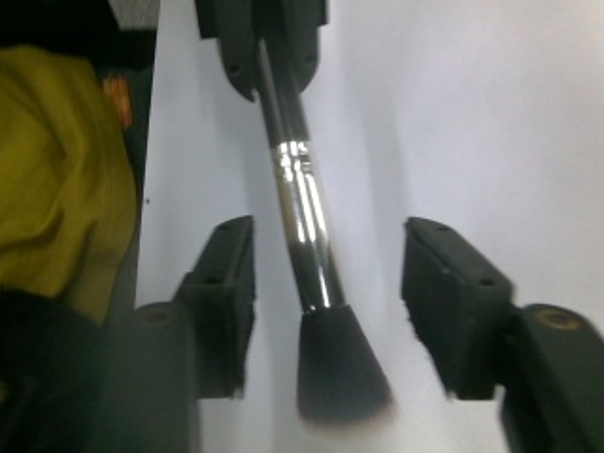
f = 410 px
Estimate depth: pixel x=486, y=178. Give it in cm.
16.9 cm

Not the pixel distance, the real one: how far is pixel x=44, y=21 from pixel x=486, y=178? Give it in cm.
34.5 cm

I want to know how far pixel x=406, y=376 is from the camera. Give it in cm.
15.7 cm

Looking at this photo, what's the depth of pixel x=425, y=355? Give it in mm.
158 mm

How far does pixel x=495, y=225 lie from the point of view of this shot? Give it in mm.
165 mm

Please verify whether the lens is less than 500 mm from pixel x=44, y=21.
Yes

